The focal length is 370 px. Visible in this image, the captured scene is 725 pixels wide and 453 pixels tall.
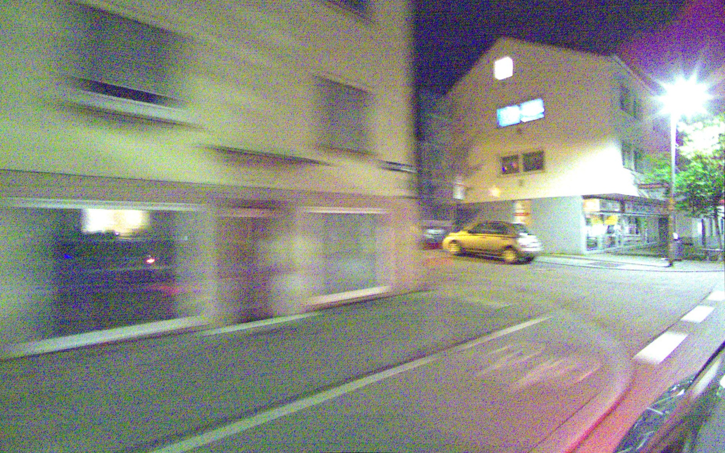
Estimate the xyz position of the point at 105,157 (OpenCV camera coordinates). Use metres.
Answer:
(-3.09, -0.76, 4.61)

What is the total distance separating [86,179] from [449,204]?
2278cm

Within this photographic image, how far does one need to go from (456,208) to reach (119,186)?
73.0 ft

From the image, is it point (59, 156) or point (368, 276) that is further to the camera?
point (368, 276)

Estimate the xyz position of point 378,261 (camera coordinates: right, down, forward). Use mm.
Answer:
(422, 753, 7512)

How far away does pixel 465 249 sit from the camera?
15.2 meters

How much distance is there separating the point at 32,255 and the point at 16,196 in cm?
63

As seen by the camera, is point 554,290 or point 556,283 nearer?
point 554,290

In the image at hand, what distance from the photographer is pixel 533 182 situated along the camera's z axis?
2096 cm

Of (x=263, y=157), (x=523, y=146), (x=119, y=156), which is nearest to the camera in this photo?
(x=119, y=156)

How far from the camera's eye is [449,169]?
82.7ft

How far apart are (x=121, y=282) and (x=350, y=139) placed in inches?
173

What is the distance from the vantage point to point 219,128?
5529 millimetres

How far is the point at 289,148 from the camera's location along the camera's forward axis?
6278mm

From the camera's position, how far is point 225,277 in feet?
19.6

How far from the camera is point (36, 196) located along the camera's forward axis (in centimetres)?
413

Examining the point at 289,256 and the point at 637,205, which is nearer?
the point at 289,256

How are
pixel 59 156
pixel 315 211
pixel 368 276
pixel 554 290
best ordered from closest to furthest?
pixel 59 156, pixel 315 211, pixel 368 276, pixel 554 290

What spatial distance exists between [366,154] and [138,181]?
401 centimetres

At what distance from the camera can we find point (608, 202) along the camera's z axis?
21.1 m

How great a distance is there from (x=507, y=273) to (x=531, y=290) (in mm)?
2534

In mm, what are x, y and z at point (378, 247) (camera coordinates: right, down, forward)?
(425, 496, 7497)

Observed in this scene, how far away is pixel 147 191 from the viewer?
484 cm
